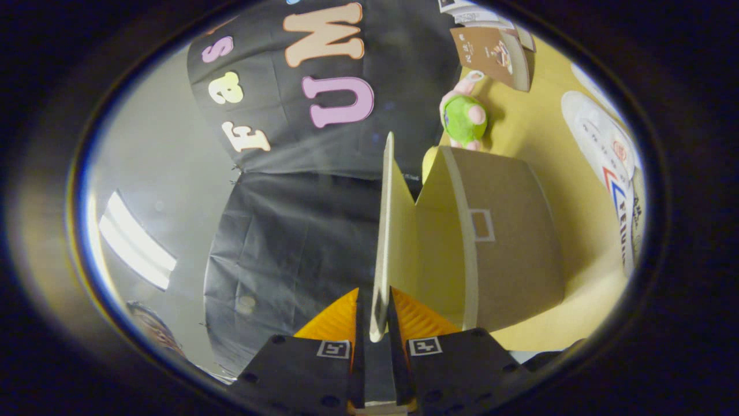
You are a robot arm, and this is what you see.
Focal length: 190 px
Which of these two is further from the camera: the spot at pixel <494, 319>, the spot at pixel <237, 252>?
spot at pixel <237, 252>
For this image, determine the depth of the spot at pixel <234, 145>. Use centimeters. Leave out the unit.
92.5
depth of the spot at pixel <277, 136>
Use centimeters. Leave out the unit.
87.2
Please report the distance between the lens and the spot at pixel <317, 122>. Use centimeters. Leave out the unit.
78.4
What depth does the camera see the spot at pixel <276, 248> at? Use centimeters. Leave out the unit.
85.4
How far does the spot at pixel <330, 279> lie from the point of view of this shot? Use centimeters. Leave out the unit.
78.1
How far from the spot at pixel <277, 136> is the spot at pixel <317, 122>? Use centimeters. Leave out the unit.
27.5
